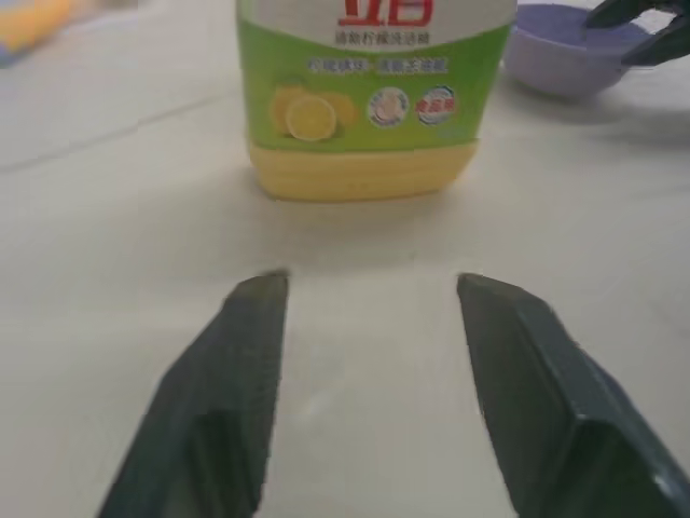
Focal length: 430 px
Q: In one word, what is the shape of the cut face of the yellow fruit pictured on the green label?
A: Round
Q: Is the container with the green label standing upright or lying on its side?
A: Standing upright
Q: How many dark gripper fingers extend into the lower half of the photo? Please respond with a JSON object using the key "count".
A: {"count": 2}
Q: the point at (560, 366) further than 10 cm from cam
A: No
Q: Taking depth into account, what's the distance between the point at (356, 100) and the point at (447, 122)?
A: About 4.8 cm apart.
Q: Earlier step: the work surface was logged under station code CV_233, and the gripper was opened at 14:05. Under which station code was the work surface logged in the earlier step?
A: The work surface was logged under station code CV_233.
